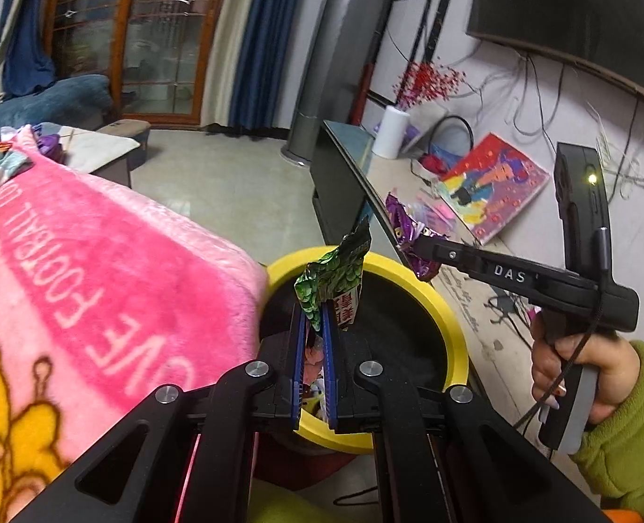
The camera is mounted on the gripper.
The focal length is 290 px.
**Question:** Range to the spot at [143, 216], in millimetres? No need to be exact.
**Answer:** 277

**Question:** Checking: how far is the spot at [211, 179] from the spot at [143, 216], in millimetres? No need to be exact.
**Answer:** 1288

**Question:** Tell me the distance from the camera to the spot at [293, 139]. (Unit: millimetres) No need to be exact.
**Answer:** 1785

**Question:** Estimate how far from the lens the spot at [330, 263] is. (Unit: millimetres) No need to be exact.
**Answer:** 111

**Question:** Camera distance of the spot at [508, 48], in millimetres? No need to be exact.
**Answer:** 618

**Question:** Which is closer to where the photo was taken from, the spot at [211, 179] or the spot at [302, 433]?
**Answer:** spot at [302, 433]

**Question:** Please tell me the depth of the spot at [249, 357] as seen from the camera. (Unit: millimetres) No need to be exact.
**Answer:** 208

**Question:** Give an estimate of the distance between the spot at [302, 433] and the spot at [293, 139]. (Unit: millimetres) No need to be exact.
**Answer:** 1844

